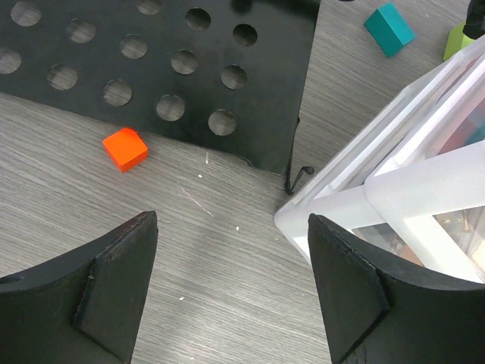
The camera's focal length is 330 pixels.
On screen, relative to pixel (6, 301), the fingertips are higher.
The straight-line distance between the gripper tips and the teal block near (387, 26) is 32.3 centimetres.
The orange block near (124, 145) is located 13.8 centimetres from the end effector's fingertips.
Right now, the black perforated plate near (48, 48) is 21.9 centimetres from the gripper tips.
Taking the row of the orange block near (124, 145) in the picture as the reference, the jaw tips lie below it.
